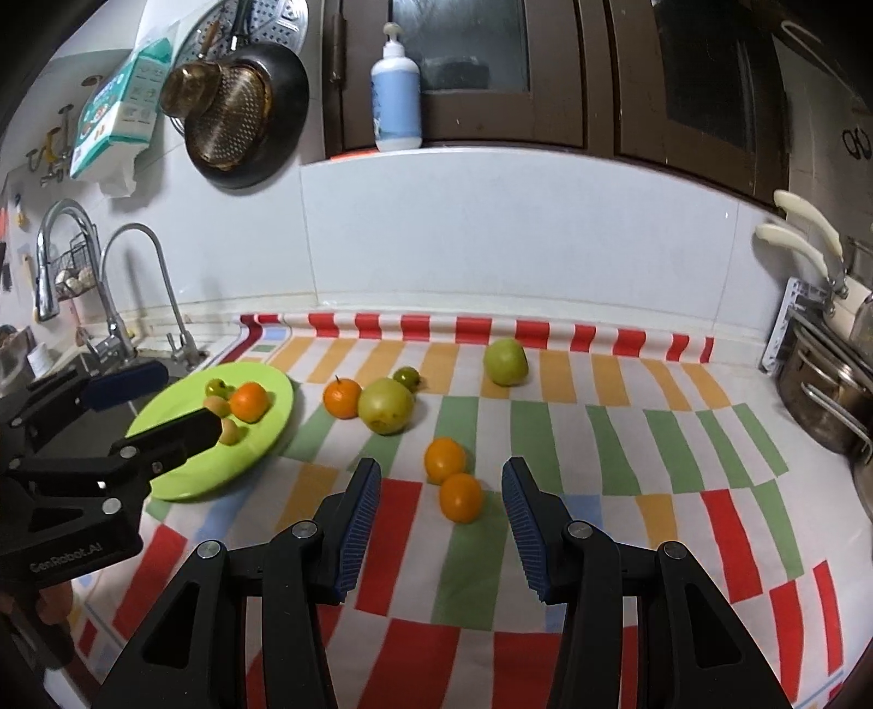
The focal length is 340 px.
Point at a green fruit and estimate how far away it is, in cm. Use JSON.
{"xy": [504, 360], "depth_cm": 33.6}
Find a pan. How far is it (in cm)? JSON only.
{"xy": [232, 151], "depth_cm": 30.1}
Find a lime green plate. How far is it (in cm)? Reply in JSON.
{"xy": [216, 466], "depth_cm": 24.6}
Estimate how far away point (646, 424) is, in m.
0.294
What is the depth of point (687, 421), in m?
0.291
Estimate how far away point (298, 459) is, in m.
0.273
